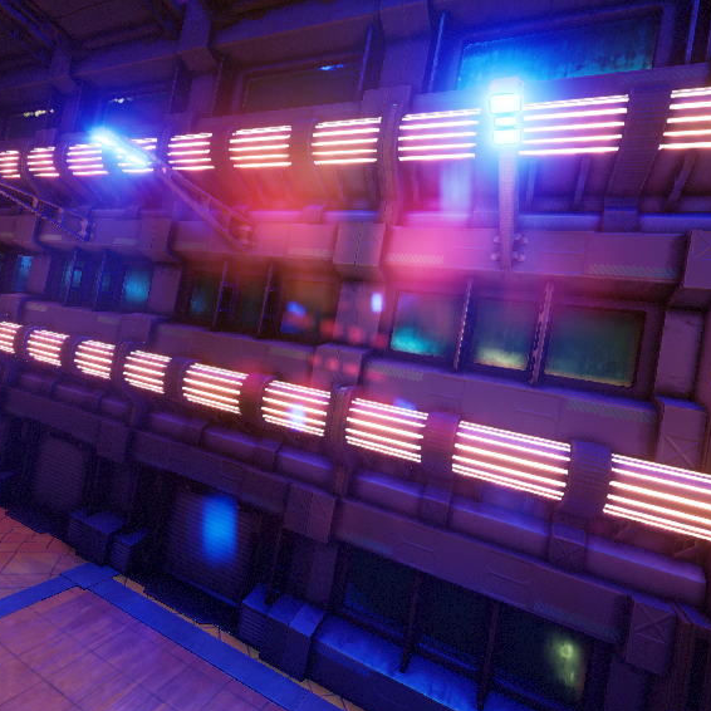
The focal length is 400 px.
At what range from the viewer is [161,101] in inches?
410

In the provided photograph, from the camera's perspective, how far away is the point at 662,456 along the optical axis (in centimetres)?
515

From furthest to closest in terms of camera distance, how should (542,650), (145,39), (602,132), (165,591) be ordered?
(145,39) → (165,591) → (542,650) → (602,132)

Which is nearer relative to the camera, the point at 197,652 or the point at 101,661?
the point at 101,661

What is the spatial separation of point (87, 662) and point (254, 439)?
4.16 meters

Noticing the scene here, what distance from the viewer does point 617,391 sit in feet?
19.6

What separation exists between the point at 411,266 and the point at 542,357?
2490 millimetres

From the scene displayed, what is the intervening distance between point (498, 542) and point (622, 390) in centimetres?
287

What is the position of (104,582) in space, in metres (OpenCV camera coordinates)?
(-5.09, 4.59, 8.02)

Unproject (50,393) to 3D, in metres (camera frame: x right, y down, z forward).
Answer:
(-7.92, 0.99, 10.18)

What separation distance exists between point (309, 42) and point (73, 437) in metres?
10.3

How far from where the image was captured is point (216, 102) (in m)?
8.97

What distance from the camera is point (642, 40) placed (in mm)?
6432

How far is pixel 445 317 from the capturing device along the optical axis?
714 centimetres

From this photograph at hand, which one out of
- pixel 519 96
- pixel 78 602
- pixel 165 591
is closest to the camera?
pixel 519 96

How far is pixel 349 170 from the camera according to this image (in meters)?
7.15

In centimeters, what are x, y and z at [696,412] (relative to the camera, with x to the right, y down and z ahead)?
(416, 70, 507)

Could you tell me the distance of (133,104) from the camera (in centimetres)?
1080

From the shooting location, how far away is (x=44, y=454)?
10.6 meters

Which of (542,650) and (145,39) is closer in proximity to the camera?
(542,650)

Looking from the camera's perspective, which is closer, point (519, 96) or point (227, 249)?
point (519, 96)

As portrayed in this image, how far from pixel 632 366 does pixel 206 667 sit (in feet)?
26.7

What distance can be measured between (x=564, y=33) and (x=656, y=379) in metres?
5.94
